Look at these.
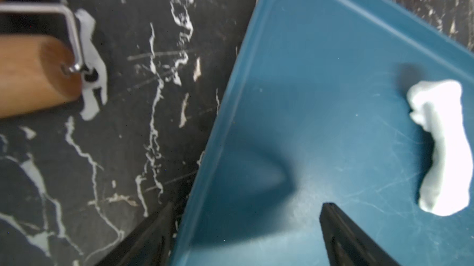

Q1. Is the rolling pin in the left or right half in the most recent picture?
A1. left

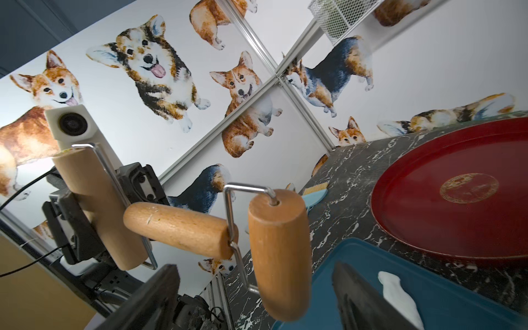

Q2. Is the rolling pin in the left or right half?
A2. left

